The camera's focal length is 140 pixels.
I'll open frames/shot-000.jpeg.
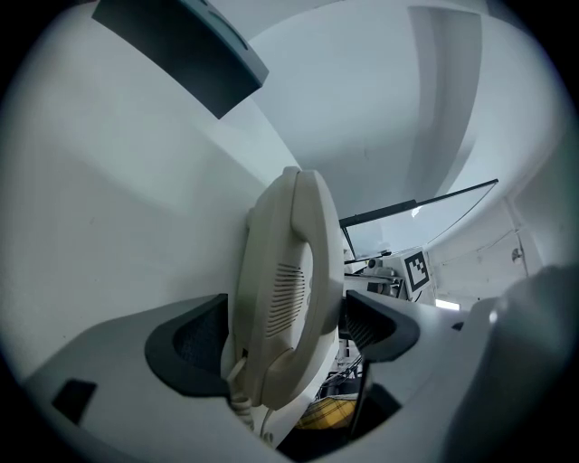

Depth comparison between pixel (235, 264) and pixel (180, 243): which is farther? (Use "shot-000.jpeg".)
pixel (235, 264)
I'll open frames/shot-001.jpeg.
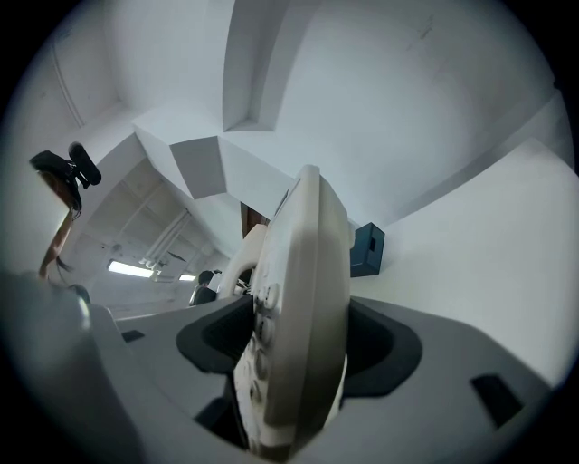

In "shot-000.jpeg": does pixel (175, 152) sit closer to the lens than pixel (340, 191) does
yes
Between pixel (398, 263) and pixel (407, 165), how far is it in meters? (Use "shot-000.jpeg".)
about 0.748 m
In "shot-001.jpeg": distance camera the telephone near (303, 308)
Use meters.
about 0.056 m
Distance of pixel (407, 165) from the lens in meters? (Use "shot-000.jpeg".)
about 0.571 m
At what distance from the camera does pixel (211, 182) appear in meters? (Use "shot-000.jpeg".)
about 0.125 m
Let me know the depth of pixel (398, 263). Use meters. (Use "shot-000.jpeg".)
about 0.170 m
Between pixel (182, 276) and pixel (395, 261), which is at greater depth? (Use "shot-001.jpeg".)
pixel (182, 276)
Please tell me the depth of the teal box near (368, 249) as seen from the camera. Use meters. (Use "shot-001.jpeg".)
about 0.341 m
